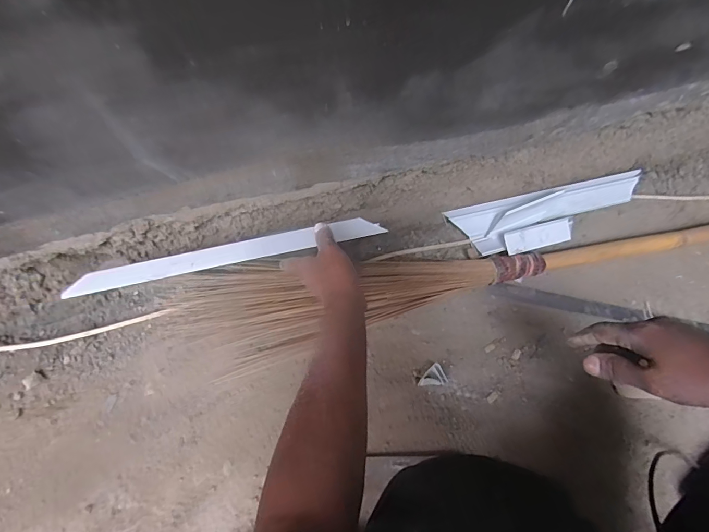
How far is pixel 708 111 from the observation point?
73.7cm

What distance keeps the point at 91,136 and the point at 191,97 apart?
0.11 m

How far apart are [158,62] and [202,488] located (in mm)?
586

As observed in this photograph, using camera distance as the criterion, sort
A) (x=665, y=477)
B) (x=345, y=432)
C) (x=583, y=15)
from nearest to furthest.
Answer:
1. (x=345, y=432)
2. (x=583, y=15)
3. (x=665, y=477)

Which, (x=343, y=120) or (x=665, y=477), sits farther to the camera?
(x=665, y=477)

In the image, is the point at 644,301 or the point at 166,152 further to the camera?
the point at 644,301

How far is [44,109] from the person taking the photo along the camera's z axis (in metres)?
0.39

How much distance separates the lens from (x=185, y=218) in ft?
1.92

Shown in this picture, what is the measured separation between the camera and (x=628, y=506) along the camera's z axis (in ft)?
1.98

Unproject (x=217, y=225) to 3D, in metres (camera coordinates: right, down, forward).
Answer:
(-0.216, -0.064, 0.644)

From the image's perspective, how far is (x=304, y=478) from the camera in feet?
1.12

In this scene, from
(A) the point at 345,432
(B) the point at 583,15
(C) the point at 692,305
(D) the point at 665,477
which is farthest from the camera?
(C) the point at 692,305

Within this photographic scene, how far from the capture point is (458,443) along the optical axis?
2.102ft

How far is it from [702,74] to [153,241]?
0.89 m

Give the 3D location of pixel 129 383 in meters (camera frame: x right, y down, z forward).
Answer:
(-0.377, 0.197, 0.687)

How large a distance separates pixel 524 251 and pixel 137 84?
635 millimetres

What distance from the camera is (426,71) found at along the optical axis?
465 millimetres

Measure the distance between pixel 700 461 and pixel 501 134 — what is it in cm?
60.4

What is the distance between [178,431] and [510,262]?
0.63 metres

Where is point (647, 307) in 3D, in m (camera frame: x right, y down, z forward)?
(0.548, 0.078, 0.733)

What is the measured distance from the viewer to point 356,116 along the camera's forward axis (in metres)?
0.50

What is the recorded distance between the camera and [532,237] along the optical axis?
0.72 m

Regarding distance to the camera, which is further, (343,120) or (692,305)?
(692,305)
